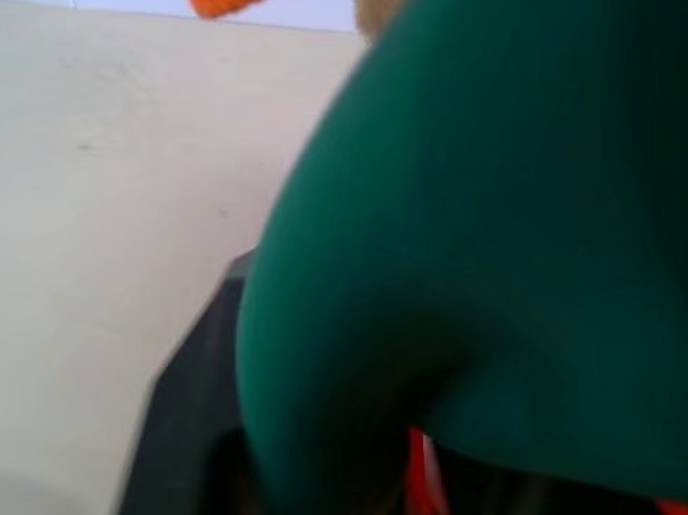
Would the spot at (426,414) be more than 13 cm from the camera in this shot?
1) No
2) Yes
1
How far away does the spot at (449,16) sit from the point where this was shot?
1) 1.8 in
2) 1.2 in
1
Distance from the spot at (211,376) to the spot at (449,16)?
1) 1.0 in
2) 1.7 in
2
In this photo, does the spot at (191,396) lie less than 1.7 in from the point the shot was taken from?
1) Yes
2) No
2
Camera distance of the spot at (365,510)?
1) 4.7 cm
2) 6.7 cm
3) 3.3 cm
2
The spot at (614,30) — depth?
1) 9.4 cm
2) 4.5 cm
2
